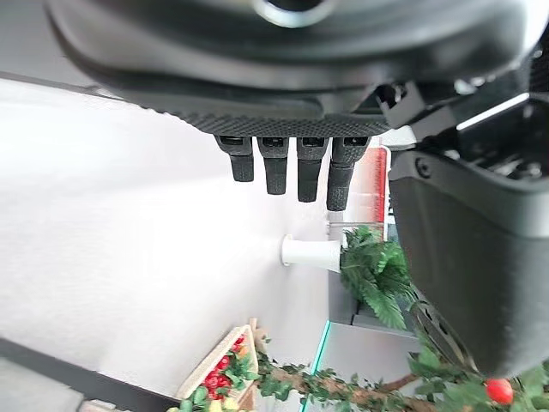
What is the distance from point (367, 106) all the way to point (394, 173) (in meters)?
0.021

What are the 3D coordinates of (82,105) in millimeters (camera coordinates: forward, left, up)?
(652, 513, 276)

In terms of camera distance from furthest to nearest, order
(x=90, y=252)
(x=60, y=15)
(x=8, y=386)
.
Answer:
(x=90, y=252)
(x=8, y=386)
(x=60, y=15)

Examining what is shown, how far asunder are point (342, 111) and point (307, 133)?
0.88 inches

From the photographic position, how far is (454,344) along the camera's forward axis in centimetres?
7.9

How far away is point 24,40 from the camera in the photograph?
33.2 centimetres

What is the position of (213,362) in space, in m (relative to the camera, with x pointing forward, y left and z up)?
(1.102, 0.314, -0.622)

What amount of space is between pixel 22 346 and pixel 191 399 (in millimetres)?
369

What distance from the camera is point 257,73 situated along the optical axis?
4.9 centimetres

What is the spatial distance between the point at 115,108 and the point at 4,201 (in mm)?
356

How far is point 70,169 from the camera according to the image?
0.635 meters

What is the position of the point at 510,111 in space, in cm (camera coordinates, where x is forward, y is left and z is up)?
(5.0, -4.3, 2.0)

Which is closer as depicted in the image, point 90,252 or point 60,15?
point 60,15

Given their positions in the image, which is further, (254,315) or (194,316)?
(254,315)

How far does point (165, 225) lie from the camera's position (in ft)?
3.013

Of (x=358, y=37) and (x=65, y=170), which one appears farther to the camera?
(x=65, y=170)

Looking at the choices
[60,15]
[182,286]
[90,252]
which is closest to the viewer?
[60,15]

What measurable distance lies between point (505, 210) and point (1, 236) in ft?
2.538

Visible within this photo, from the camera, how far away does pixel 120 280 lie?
0.770m

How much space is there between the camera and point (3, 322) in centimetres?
51.8

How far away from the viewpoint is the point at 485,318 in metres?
0.063

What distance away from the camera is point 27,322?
1.824 feet

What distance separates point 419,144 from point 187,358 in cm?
122.5
